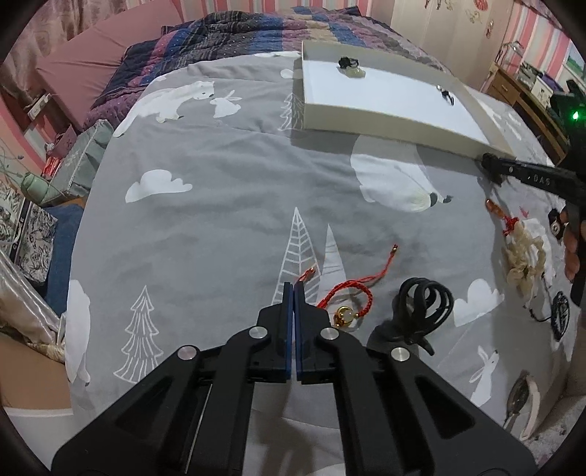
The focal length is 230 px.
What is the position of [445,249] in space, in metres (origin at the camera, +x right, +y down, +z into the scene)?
(0.138, 0.015, 0.170)

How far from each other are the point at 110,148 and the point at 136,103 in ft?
0.386

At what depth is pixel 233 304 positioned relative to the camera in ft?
0.485

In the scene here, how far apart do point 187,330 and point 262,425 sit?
8.6cm

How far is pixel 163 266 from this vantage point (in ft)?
0.512

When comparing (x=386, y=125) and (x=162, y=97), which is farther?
(x=162, y=97)

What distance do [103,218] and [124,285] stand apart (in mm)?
85

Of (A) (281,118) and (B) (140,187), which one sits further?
(A) (281,118)

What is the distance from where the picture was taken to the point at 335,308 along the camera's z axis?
0.149 m

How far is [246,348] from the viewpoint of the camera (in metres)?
0.069

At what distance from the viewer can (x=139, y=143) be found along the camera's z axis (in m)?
0.216

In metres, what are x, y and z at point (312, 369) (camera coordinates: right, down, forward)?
(0.007, 0.045, 0.065)

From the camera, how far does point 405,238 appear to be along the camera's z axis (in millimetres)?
174

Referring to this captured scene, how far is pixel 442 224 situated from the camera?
181mm

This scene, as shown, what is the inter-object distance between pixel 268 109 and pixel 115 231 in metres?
0.214

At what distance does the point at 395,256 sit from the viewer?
0.548ft

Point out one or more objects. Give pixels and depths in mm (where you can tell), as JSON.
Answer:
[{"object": "white tray", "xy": [384, 122], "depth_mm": 203}, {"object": "red string bracelet", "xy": [345, 292]}]

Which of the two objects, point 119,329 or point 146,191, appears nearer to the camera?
point 119,329
